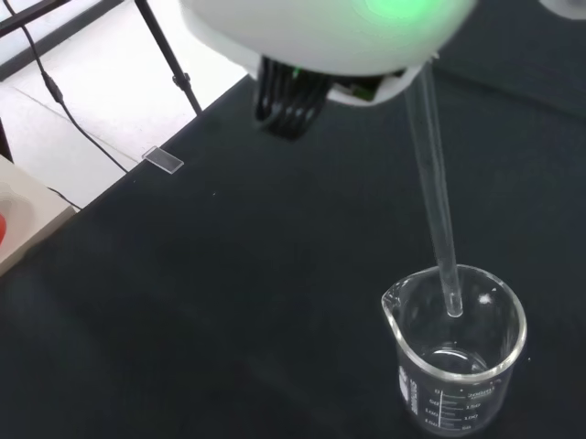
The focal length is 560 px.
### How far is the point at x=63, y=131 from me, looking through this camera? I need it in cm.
From the viewpoint of this photo, the point at x=63, y=131 is 186.8 centimeters away.

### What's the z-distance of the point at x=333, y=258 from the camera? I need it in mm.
The point at x=333, y=258 lies at roughly 454 millimeters from the camera.

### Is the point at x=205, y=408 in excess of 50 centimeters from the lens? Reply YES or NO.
NO

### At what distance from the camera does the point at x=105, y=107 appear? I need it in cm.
The point at x=105, y=107 appears at a camera distance of 189.8 centimeters.

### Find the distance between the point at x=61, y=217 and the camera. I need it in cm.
From the viewpoint of this photo, the point at x=61, y=217 is 54.4 centimeters away.

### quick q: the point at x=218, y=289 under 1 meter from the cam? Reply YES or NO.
YES

